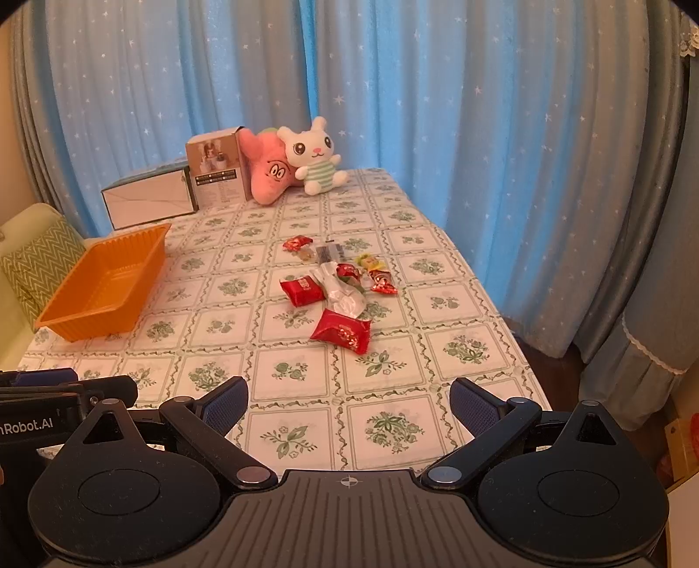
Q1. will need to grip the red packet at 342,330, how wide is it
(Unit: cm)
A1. Something like 3.6cm.

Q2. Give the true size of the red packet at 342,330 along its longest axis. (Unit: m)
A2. I'd put the red packet at 342,330 at 0.064m.

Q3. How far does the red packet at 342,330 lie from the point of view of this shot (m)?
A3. The red packet at 342,330 sits about 0.370m away.

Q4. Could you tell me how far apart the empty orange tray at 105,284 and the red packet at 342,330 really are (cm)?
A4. Estimated: 52.5cm.

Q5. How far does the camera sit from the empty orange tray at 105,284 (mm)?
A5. 538mm or so.

